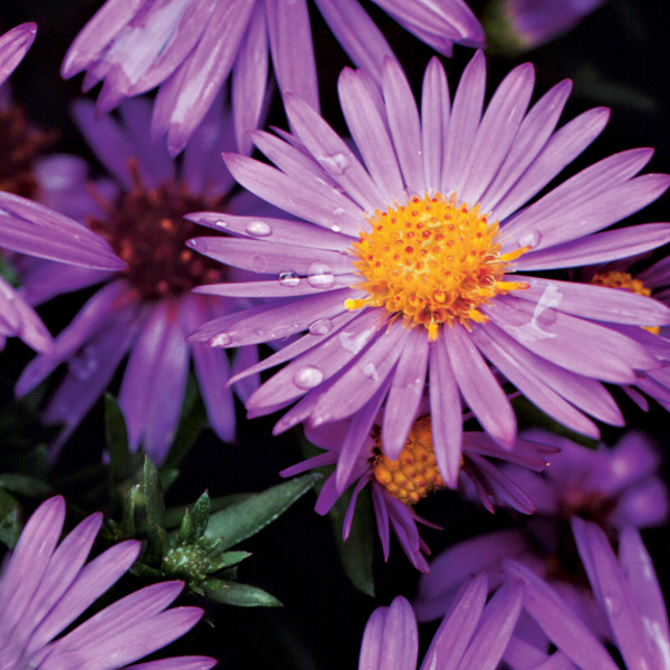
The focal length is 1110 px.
If I'm looking through this camera, how far away is the purple petal at <444, 413>?
A. 146 millimetres
B. 79 millimetres
C. 42 millimetres
B.
Estimate the distance from the camera to the point at <325, 400>.
A. 148 millimetres
B. 77 millimetres
B.
Judging from the image, how far is the purple petal at <444, 413> from the yellow disc floret at <432, 262>?
A. 28 millimetres
B. 14 millimetres
B.
What distance separates the yellow disc floret at <432, 262> from the camera?
A. 125 millimetres
B. 87 millimetres
B.
What's the depth to the purple aster flower at <144, 284>?
A. 107 millimetres
B. 171 millimetres
C. 437 millimetres
D. 273 millimetres
A.
What distance separates the serrated leaf at <257, 510> from the camera?
A. 89 millimetres
B. 52 millimetres
A.
